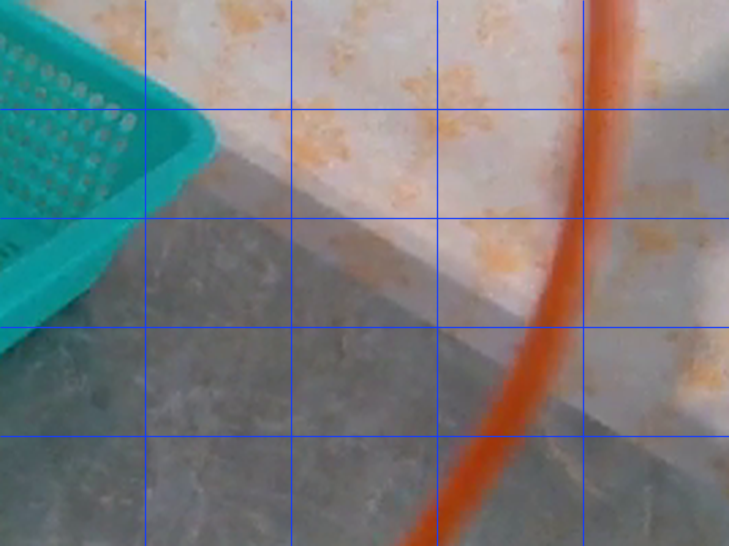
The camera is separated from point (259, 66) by 69.7 cm.
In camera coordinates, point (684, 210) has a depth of 64.2 cm.
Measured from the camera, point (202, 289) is 60.0 cm away.
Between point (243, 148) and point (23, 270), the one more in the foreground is point (23, 270).
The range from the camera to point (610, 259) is 67.1 cm.
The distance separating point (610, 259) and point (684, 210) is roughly 5.1 cm.
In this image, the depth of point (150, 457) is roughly 49.2 cm.
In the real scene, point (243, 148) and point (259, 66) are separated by 5.9 cm, point to point.
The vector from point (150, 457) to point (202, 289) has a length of 13.4 cm.
